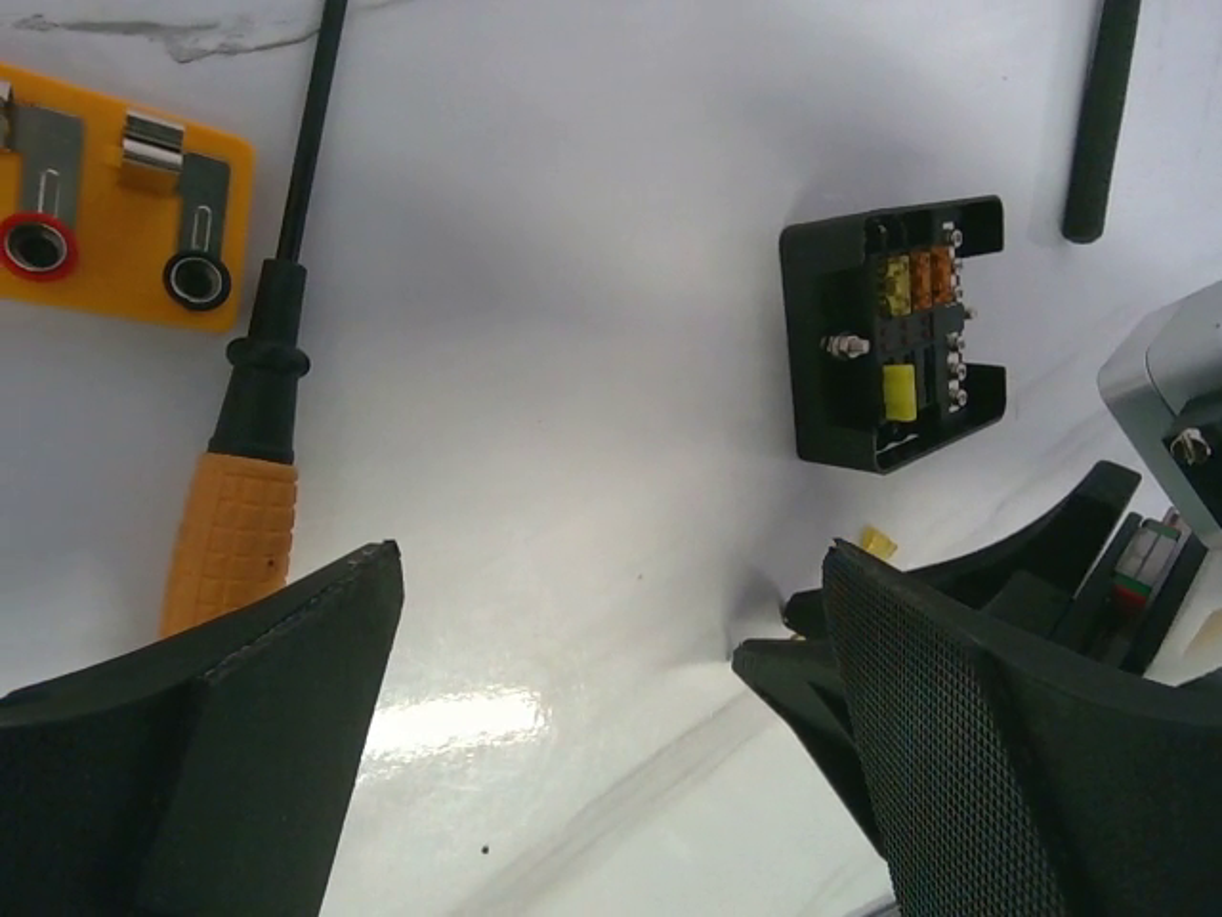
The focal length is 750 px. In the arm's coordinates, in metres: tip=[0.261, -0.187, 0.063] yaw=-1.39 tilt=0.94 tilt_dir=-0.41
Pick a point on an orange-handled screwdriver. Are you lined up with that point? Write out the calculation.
Orange-handled screwdriver: pixel (235, 533)
Going straight down, the gripper lands at: (454, 505)
Gap right in the image ≈ -0.055 m
Gap up in the image ≈ 0.004 m
Image right, in the arm's axes = (cos(yaw), sin(yaw)) = (cos(-1.39), sin(-1.39)) = (0.180, -0.984)
Image up, in the arm's axes = (-sin(yaw), cos(yaw)) = (0.984, 0.180)
Move = gap right * image right + gap up * image up = -0.055 * (0.180, -0.984) + 0.004 * (0.984, 0.180) = (-0.006, 0.055) m
Target = tip + move = (0.261, -0.187) + (-0.006, 0.055) = (0.255, -0.132) m
Distance to move = sqrt((-0.006)^2 + 0.055^2) = 0.055 m
Lined up (within 0.02 m)? 0.055 >= 0.02, so no
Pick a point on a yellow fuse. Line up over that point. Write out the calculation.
Yellow fuse: pixel (898, 377)
Going straight down, the gripper lands at: (454, 505)
Gap right in the image ≈ 0.148 m
Gap up in the image ≈ 0.030 m
Image right, in the arm's axes = (cos(yaw), sin(yaw)) = (cos(-1.39), sin(-1.39)) = (0.180, -0.984)
Image up, in the arm's axes = (-sin(yaw), cos(yaw)) = (0.984, 0.180)
Move = gap right * image right + gap up * image up = 0.148 * (0.180, -0.984) + 0.030 * (0.984, 0.180) = (0.056, -0.140) m
Target = tip + move = (0.261, -0.187) + (0.056, -0.140) = (0.317, -0.327) m
Distance to move = sqrt(0.056^2 + (-0.140)^2) = 0.151 m
Lined up before the move (within 0.02 m)? 0.151 >= 0.02, so no
